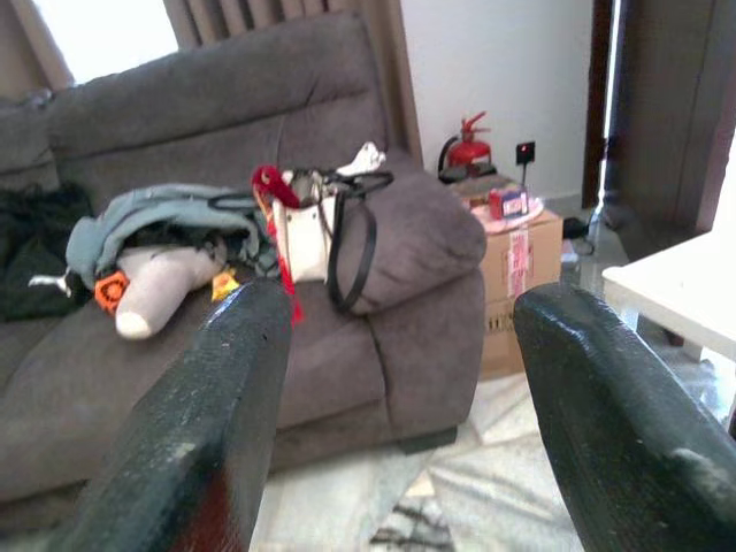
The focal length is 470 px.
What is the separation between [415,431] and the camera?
986mm

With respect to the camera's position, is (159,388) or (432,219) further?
(432,219)

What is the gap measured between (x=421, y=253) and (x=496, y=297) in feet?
1.244

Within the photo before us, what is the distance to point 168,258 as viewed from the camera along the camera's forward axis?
2.836 feet

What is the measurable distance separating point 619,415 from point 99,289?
0.997 meters

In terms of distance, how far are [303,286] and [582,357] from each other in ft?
2.847

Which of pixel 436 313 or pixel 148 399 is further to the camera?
pixel 436 313

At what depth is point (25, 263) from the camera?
103.2 centimetres

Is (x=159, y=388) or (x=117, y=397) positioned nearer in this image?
(x=159, y=388)

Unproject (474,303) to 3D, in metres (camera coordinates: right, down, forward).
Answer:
(0.194, 0.045, 0.866)

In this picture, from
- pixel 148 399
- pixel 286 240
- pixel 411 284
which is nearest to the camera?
pixel 148 399

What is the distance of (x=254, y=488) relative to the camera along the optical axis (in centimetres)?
7.5

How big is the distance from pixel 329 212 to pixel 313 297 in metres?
0.166

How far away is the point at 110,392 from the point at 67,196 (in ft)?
1.901

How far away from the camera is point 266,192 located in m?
0.696

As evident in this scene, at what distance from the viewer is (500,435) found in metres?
1.050

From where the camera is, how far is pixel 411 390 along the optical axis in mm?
927

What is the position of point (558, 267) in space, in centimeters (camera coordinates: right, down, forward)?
(44.0, -2.7, 108.4)

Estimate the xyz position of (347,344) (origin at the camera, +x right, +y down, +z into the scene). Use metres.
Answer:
(-0.041, 0.119, 0.842)

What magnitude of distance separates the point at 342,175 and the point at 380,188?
0.463 ft

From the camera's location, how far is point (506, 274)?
1.061 metres

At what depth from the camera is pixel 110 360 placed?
838 millimetres

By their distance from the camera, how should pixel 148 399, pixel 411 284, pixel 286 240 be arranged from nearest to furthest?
pixel 148 399
pixel 411 284
pixel 286 240
